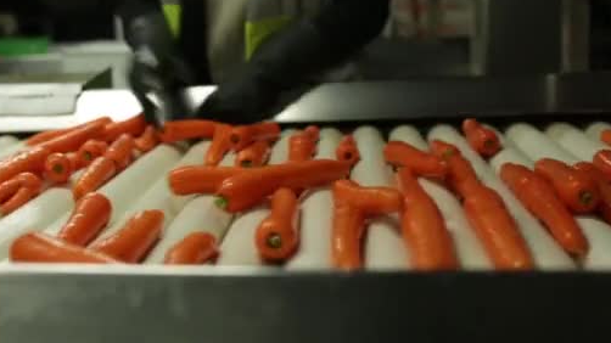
### So how long's the carrot on roller at pixel (276,179)?
(A) 17 centimeters
(B) 100 centimeters
(C) 31 centimeters
(D) 56 centimeters
(A) 17 centimeters

### What gripper opening do I need for the carrot with green stem at pixel (545,207)?
(A) 4 centimeters
(B) 6 centimeters
(A) 4 centimeters

### Before I do anything, I need to know how wide the carrot on roller at pixel (276,179) is.
(A) 6 centimeters
(B) 3 centimeters
(B) 3 centimeters

